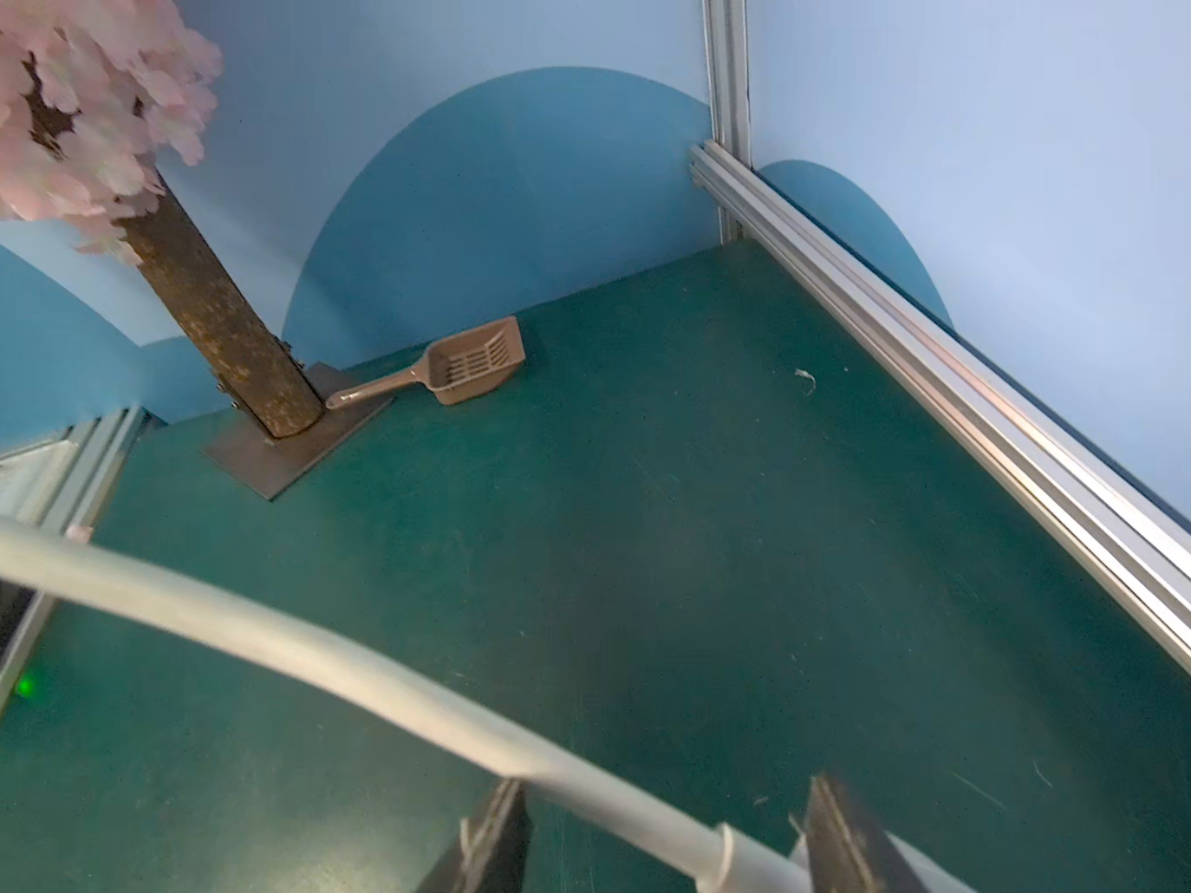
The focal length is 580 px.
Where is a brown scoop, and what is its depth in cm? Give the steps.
Location: (471, 361)
Edges: (338, 409), (523, 346)
Span in pixels = √((523 − 338)² + (409 − 346)²) = 195 px
Physical span ≈ 20.5 cm
Distance from the camera = focal length × physical span ÷ span in pixels = 580 × 20.5 ÷ 195 = 61.0 cm
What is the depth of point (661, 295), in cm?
67.6
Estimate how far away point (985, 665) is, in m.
0.337
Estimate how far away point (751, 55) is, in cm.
59.2
